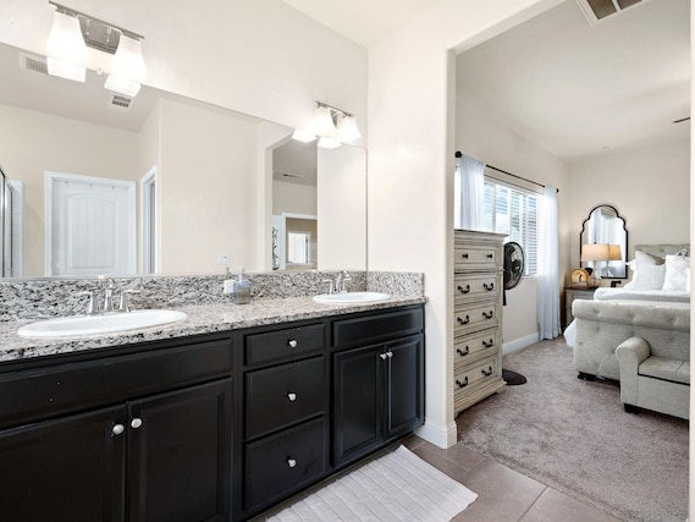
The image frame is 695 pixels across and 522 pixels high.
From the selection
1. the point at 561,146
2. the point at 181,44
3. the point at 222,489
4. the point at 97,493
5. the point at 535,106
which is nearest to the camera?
the point at 97,493

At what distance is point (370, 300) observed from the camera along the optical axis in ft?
6.81

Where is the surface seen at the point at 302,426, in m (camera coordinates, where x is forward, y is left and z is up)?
(1.63, 0.21, -0.78)

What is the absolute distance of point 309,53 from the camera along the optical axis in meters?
2.30

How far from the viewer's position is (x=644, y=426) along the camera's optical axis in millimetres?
2356

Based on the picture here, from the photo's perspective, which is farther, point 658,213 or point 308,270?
point 658,213

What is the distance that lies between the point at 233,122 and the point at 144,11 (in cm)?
61

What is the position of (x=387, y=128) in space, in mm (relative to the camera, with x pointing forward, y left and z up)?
(2478, -291, 949)

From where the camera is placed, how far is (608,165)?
5.31 meters

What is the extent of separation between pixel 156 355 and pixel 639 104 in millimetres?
4805

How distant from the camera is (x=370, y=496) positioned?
1.68m

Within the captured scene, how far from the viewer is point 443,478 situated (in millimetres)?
1815

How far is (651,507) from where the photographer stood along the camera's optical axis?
159 centimetres

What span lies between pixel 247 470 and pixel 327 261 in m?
1.38

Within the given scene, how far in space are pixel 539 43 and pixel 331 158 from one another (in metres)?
1.77

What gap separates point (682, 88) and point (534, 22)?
6.78 ft

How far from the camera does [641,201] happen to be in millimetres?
5038

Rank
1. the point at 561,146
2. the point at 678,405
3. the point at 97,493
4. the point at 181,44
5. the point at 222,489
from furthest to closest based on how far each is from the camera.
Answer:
1. the point at 561,146
2. the point at 678,405
3. the point at 181,44
4. the point at 222,489
5. the point at 97,493

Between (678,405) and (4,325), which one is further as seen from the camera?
(678,405)

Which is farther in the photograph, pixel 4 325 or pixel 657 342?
pixel 657 342

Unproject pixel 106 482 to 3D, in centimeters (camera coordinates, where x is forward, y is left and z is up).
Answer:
(114, 79, -73)

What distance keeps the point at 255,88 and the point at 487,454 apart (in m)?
2.59

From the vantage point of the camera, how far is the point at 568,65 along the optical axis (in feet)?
9.26
